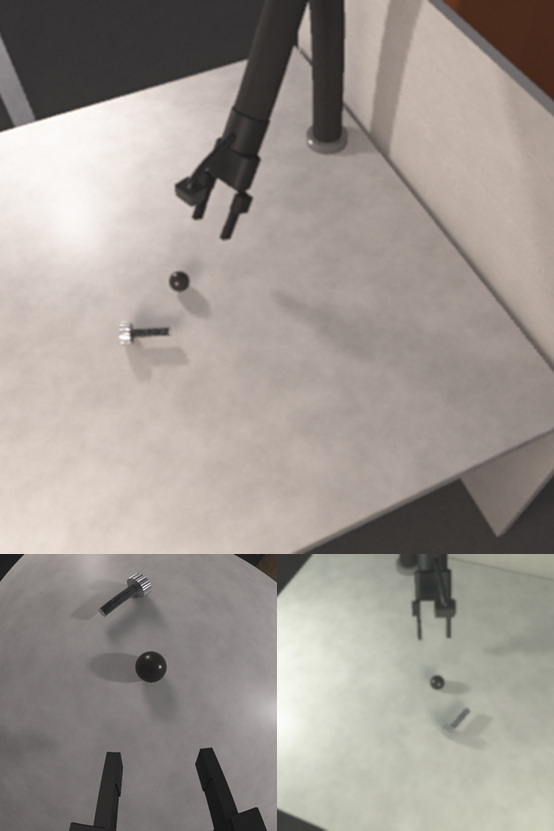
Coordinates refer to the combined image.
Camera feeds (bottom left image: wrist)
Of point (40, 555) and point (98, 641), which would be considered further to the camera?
point (40, 555)

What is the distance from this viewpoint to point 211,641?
210mm

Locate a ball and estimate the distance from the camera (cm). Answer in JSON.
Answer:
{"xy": [151, 667], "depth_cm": 16.8}

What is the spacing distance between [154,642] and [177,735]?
130mm

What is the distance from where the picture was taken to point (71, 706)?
0.665 feet

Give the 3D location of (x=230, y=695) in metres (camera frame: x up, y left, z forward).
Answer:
(-0.003, -0.133, 0.201)

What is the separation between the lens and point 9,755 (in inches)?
7.66

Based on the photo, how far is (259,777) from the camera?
18.4cm

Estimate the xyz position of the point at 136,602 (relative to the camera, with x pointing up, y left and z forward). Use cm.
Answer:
(14.0, 0.4, 21.9)

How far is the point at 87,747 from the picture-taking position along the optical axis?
196mm

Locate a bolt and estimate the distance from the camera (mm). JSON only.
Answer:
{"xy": [135, 587], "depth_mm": 196}

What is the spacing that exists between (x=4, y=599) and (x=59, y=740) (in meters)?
0.362

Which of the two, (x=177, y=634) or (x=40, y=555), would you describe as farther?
(x=40, y=555)

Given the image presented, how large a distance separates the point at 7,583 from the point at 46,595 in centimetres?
20.2

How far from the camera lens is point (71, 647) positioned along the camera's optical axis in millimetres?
212

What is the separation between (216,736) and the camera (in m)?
0.195

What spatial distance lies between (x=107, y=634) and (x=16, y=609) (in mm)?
227

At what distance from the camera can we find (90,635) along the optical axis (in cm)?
21.4
